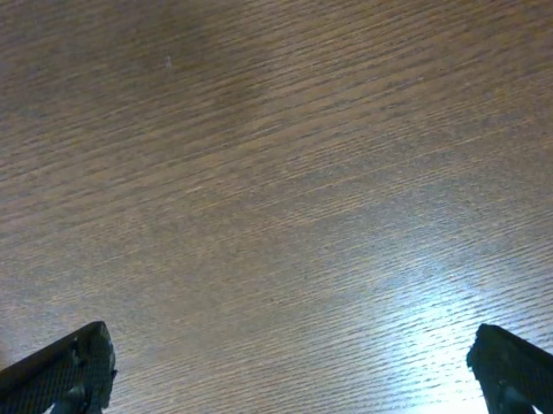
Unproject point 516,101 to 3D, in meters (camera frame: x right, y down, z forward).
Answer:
(0.116, -0.051, 0.174)

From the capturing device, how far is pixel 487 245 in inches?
7.44

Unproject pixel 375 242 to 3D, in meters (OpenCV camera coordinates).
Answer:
(0.051, 0.018, 0.190)

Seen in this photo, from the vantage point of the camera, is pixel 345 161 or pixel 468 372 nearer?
pixel 345 161

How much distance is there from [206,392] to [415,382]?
0.117 m

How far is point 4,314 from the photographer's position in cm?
20.0

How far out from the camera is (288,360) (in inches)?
8.04

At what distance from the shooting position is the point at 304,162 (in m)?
0.182

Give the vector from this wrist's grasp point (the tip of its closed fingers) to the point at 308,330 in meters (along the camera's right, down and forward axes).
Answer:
(0.014, 0.032, 0.105)

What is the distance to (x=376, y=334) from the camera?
200 millimetres

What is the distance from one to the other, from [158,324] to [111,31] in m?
0.146

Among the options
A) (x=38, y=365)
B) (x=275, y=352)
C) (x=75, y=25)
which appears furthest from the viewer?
(x=275, y=352)

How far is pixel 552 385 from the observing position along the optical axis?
65 mm

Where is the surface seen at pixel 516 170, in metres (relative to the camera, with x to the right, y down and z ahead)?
(0.120, -0.018, 0.181)

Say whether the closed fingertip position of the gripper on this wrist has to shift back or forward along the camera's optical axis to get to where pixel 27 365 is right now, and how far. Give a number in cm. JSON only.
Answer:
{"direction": "back", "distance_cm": 2.4}

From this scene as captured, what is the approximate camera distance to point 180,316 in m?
0.200

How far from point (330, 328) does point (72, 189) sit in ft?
0.489

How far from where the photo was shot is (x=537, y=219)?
0.186m

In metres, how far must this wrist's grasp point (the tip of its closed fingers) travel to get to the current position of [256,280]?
0.101

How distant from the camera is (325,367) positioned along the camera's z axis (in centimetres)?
20.5

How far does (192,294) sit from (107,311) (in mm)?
46

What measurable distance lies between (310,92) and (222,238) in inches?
3.28

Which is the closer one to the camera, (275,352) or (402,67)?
(402,67)

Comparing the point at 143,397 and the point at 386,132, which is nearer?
the point at 386,132

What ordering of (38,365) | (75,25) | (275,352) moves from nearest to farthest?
(38,365), (75,25), (275,352)

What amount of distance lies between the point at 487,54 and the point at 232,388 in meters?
0.216

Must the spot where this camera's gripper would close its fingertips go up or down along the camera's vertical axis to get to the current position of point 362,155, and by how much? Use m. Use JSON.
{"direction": "up", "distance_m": 0.059}
